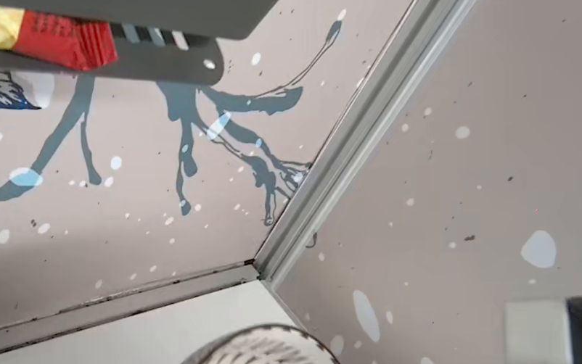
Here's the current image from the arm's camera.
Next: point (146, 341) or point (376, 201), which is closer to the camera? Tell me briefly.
Should be point (146, 341).
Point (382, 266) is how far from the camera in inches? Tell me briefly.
I'd say 26.2 inches.
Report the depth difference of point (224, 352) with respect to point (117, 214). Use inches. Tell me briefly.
That's about -10.4 inches.
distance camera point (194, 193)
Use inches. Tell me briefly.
Point (194, 193) sits about 21.6 inches away.
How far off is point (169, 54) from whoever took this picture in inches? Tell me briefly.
The camera is 8.5 inches from point (169, 54).
